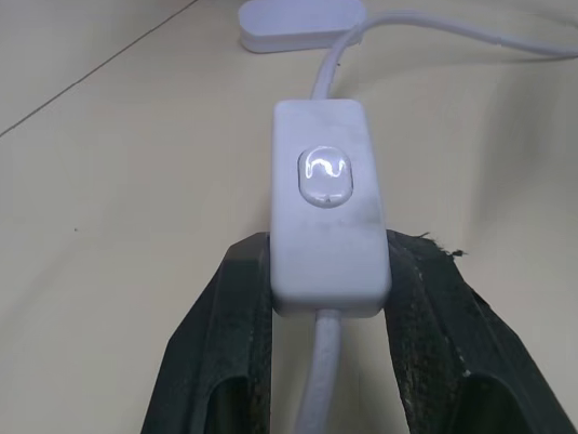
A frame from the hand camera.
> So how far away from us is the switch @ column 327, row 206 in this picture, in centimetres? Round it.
Depth: 9cm.
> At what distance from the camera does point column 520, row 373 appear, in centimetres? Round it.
Close to 6cm.
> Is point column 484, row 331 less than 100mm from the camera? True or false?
true
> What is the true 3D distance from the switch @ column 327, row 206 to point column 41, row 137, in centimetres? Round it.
Looks like 17cm.
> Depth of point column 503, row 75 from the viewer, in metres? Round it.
0.21m.
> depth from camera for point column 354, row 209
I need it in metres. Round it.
Around 0.09m.
